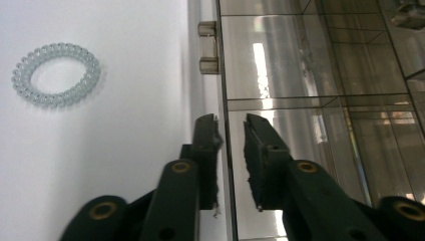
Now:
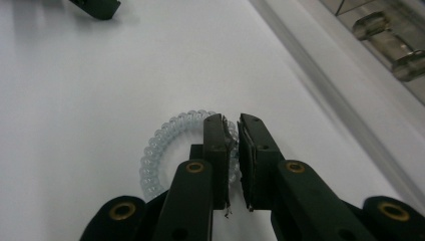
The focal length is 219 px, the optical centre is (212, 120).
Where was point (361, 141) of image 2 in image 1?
[193, 114]
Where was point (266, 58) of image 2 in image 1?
[168, 30]
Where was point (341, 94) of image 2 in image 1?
[204, 79]
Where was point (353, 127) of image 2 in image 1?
[195, 103]
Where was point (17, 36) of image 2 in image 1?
out of view
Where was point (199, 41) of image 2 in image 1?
out of view
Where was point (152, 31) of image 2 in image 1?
out of view
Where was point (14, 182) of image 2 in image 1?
out of view
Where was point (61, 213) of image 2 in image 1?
out of view
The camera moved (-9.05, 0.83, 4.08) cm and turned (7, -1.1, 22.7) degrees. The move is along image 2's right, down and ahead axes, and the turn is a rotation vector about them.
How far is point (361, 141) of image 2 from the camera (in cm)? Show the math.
In image 1: (193, 114)
Lens distortion: small
With the camera's turn undone = (193, 114) rotated by (-7, 1.1, -22.7) degrees = (201, 147)
Disparity in x = 201 - 361 = -160 px
Pixels from centre = 201 - 212 = -11 px
Depth = (focal length * move right - pixels from centre * move ahead) / disparity = (219 * (-9.05) - (-11) * 4.08) / (-160) = (-1981.95 - (-44.88)) / (-160) = -1937.07 / (-160) = 12.1 cm
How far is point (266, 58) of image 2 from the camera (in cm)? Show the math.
In image 1: (168, 30)
Lens distortion: small
With the camera's turn undone = (168, 30) rotated by (-7, 1.1, -22.7) degrees = (149, 81)
Disparity in x = 149 - 266 = -117 px
Pixels from centre = 149 - 212 = -63 px
Depth = (focal length * move right - pixels from centre * move ahead) / disparity = (219 * (-9.05) - (-63) * 4.08) / (-117) = (-1981.95 - (-257.04)) / (-117) = -1724.91 / (-117) = 14.7 cm
